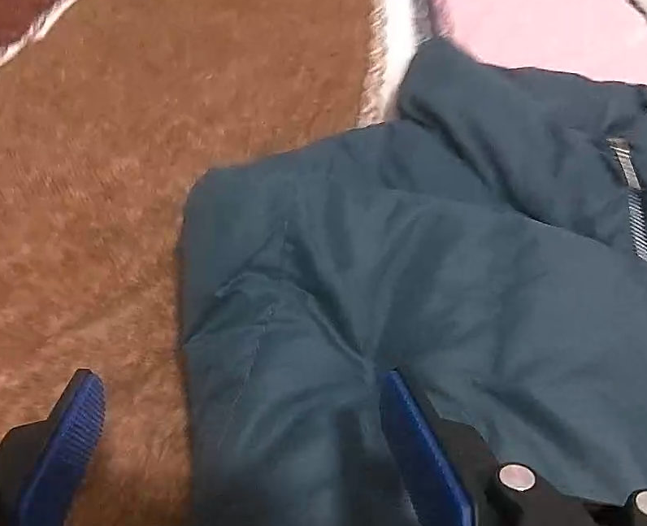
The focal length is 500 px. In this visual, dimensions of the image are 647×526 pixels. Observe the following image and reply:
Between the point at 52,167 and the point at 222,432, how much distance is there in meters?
0.192

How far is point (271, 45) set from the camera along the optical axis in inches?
13.61

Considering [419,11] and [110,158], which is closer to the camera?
[110,158]

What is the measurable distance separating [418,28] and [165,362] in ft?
1.100

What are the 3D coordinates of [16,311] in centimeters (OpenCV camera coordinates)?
(-13.6, 2.3, 19.4)

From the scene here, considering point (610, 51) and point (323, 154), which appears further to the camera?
point (610, 51)

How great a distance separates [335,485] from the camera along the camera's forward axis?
140 mm

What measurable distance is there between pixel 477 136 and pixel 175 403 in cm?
19.2

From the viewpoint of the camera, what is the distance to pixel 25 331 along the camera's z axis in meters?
0.189

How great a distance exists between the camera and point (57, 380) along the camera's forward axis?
17.9 centimetres

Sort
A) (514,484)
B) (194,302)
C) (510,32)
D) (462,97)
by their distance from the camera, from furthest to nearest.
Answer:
(510,32), (462,97), (194,302), (514,484)

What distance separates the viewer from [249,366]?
154mm

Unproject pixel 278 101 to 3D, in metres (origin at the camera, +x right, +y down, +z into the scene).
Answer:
(-0.026, -0.100, 0.301)

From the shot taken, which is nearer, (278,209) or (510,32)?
(278,209)

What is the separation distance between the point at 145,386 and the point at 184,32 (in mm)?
283

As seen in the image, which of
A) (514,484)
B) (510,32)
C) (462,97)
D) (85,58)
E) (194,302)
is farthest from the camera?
(510,32)

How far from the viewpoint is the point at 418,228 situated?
20.6cm

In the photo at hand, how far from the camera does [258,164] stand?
0.217 m

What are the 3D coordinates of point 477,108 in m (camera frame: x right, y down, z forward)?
(0.084, -0.081, 0.253)

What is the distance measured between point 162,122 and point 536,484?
271 millimetres

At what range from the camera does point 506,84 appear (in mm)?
261

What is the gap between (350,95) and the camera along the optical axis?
311mm

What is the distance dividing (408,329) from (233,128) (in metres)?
0.165
